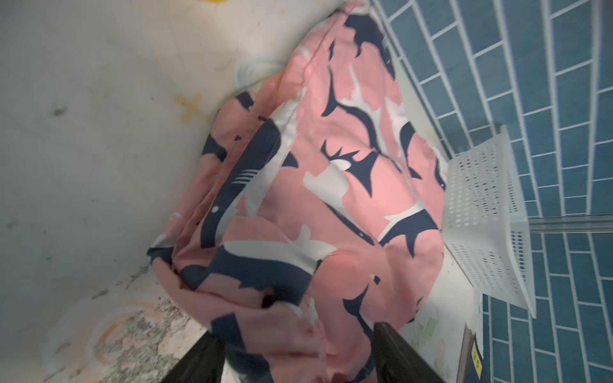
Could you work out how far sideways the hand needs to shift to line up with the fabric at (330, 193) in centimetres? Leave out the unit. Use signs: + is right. 2.7
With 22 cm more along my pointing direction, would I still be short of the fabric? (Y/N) N.
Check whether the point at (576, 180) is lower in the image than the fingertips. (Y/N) N.
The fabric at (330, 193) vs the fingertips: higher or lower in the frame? Higher.
